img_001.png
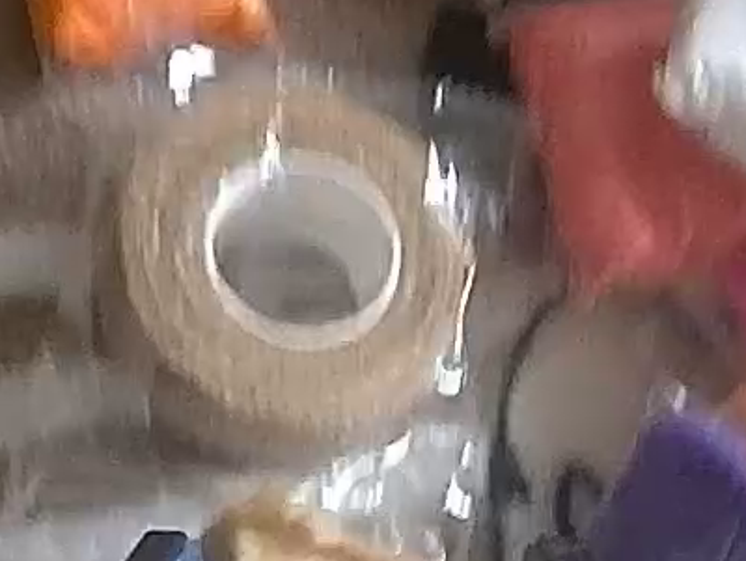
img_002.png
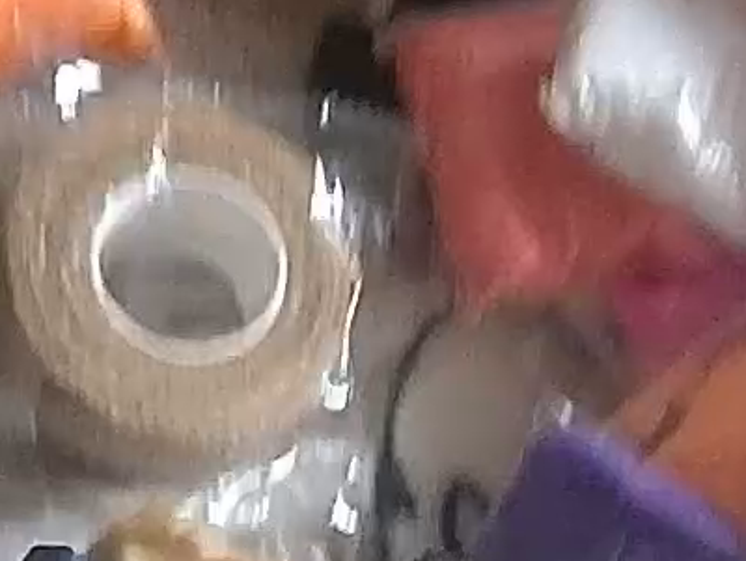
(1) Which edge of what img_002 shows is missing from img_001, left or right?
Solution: Right
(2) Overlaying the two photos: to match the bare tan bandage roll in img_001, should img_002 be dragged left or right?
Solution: Right
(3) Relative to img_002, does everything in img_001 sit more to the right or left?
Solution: Right
